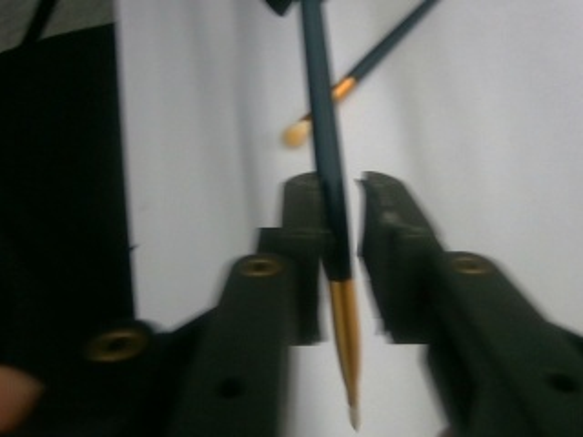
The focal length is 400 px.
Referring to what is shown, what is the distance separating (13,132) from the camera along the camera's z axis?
221mm

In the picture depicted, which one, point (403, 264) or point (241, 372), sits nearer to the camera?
point (241, 372)

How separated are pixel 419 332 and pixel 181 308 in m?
0.129

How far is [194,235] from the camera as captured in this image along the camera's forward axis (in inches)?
7.52

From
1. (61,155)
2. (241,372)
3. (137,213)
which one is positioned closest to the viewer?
(241,372)

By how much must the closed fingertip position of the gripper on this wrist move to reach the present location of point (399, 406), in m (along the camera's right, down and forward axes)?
(0.032, 0.075, 0.057)

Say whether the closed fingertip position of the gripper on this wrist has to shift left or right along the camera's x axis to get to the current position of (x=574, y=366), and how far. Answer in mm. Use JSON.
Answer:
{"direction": "right", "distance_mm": 21}

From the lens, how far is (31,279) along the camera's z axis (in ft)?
0.653

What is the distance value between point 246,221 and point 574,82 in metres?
0.196

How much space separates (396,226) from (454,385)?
31mm

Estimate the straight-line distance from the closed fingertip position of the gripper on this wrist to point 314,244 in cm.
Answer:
3.1

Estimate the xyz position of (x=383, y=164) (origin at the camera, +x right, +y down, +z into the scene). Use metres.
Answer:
(0.047, -0.027, 0.199)

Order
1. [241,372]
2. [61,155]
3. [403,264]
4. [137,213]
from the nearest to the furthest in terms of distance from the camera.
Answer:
[241,372], [403,264], [137,213], [61,155]

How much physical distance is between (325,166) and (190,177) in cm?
10.7

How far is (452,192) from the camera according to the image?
0.194 metres

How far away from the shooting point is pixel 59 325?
0.192 m

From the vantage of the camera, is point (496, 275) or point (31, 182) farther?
point (31, 182)

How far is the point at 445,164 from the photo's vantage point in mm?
198

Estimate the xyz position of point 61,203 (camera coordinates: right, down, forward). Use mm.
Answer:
(-117, -8, 207)

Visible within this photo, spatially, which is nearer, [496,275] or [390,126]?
[496,275]

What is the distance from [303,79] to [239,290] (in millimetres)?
170

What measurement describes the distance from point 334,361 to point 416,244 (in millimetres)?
115

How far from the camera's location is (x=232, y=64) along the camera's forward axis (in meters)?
0.217

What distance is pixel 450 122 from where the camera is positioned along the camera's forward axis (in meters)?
0.205

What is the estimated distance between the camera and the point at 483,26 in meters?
0.221

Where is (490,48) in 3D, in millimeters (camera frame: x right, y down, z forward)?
(113, -97, 217)

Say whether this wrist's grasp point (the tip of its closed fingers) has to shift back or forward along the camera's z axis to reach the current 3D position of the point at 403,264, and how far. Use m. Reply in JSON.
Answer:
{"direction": "back", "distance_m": 0.036}
